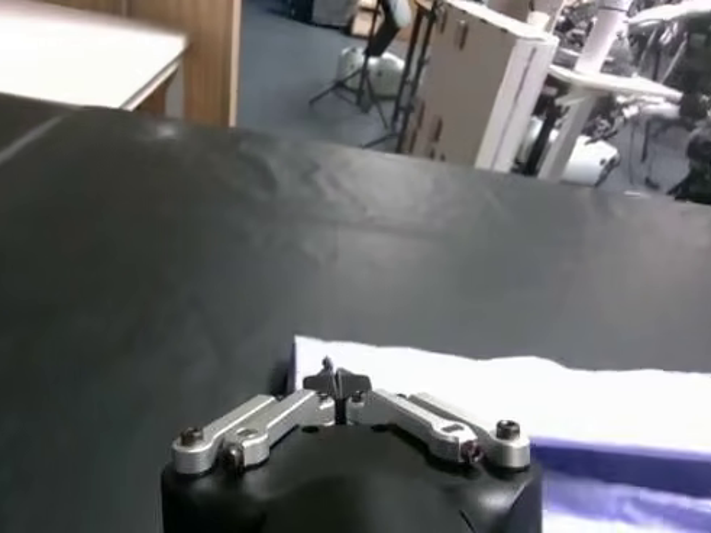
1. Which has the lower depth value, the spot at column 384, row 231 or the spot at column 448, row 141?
The spot at column 384, row 231 is closer.
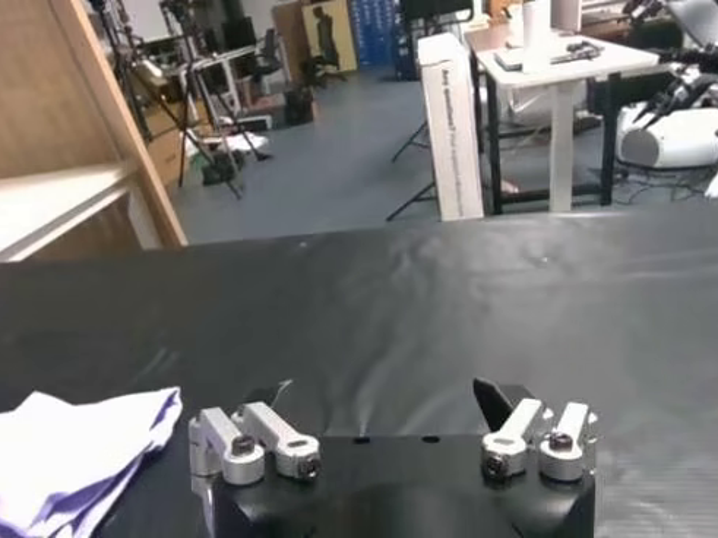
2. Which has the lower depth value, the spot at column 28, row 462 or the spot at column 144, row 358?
The spot at column 28, row 462 is closer.
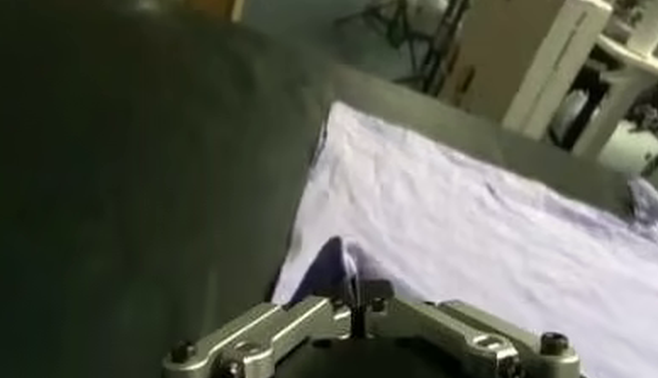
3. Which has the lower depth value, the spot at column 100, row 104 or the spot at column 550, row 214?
The spot at column 100, row 104 is closer.
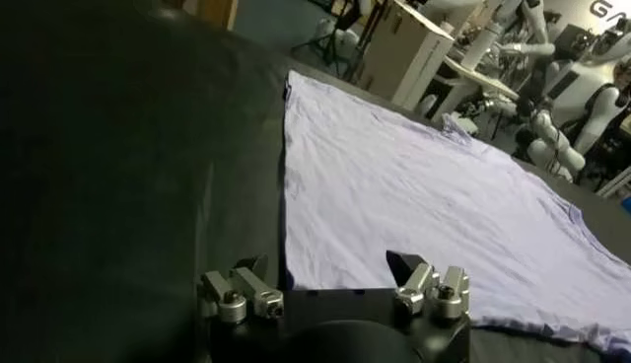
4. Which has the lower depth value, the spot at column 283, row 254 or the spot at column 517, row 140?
The spot at column 283, row 254 is closer.
